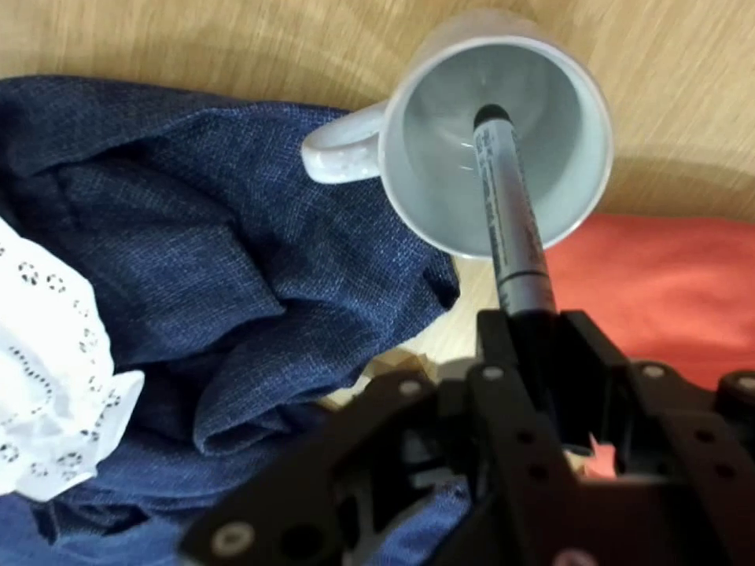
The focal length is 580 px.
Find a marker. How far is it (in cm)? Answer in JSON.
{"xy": [515, 242], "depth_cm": 18.4}
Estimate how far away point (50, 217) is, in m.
0.317
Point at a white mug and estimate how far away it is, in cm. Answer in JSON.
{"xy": [487, 61], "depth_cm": 29.1}
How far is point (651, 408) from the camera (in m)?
0.109
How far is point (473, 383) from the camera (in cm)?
11.9
